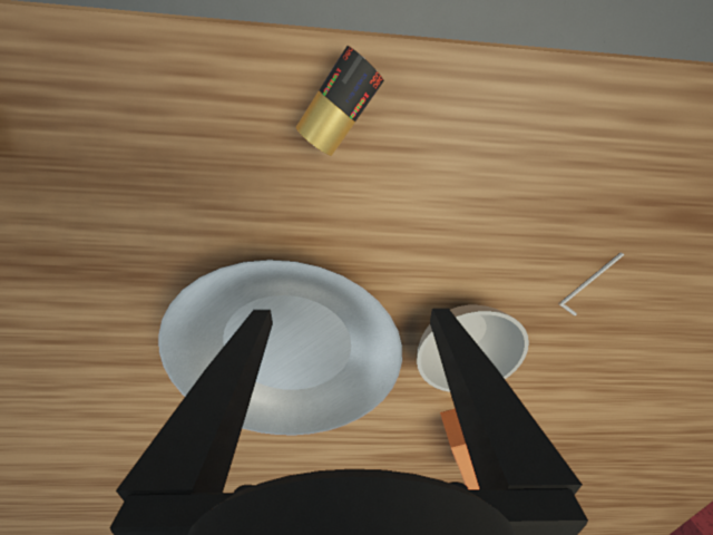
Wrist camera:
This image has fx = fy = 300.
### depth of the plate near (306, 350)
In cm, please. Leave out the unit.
27.7

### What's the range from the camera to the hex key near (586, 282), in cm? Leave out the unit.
25.4

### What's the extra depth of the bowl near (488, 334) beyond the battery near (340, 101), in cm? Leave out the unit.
11.3

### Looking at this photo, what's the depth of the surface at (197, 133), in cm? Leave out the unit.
18.9

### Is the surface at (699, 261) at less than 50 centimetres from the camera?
yes

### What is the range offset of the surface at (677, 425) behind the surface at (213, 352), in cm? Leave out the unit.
9.8

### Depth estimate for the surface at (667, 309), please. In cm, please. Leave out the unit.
27.5

